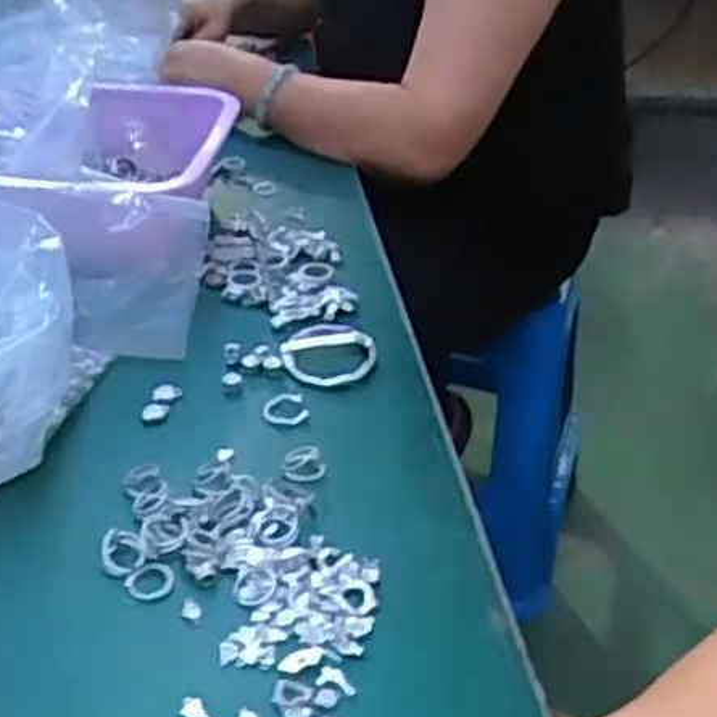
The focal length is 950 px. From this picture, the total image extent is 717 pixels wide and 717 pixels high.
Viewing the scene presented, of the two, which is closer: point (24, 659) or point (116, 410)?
point (24, 659)

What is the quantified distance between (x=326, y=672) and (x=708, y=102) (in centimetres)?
189.8

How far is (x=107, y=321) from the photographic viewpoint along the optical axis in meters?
0.60

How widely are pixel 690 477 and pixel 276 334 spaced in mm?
1300

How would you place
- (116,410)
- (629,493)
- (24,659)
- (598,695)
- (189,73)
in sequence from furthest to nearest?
(629,493) → (598,695) → (189,73) → (116,410) → (24,659)

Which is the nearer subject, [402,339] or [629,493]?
[402,339]

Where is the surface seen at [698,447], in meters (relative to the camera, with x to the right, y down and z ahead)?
(0.613, 0.160, 1.732)

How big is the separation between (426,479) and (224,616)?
0.443 ft

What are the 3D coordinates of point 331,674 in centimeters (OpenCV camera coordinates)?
(-1.2, 13.5, 40.7)

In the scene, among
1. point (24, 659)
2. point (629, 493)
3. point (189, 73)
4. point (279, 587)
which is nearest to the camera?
point (24, 659)

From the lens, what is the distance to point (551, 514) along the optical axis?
1298mm

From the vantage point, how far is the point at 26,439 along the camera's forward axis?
476 millimetres

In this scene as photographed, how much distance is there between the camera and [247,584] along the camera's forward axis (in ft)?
1.46

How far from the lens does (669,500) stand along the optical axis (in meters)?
1.72

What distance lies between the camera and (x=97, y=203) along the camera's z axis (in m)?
0.54

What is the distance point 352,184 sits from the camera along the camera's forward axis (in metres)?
0.81

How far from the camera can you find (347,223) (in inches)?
29.18

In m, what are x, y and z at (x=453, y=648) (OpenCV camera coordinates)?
(0.042, 0.129, 0.423)

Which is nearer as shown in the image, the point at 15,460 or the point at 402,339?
the point at 15,460

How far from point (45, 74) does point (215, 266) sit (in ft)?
0.68

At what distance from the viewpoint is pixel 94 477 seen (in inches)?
19.71

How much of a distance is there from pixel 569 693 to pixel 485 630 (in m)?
0.87

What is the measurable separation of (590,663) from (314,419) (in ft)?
2.77
